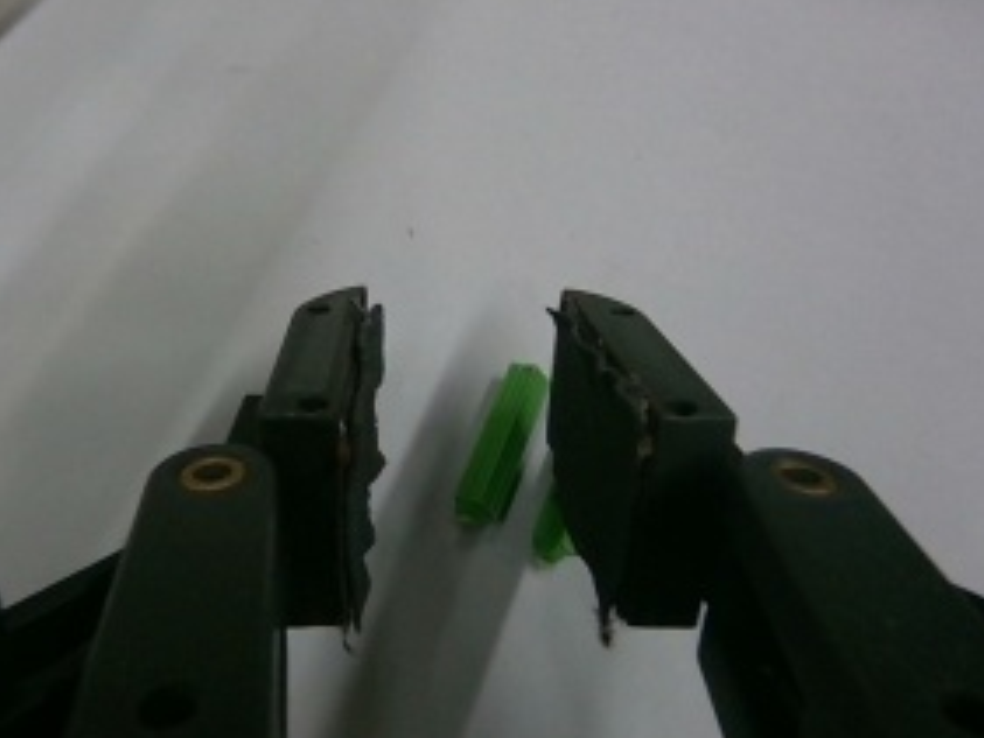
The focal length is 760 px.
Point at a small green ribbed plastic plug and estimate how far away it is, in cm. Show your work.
Position in the image: (492, 473)
Opposite edges: (476, 522), (528, 366)
Span in the image = √((528 − 476)² + (522 − 366)²) = 164 px
Real span ≈ 2.5 cm
Distance = focal length × real span ÷ span in the image = 760 × 2.5 ÷ 164 = 11.6 cm
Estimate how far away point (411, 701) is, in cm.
9.7
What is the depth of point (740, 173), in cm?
14.8
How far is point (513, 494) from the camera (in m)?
0.111
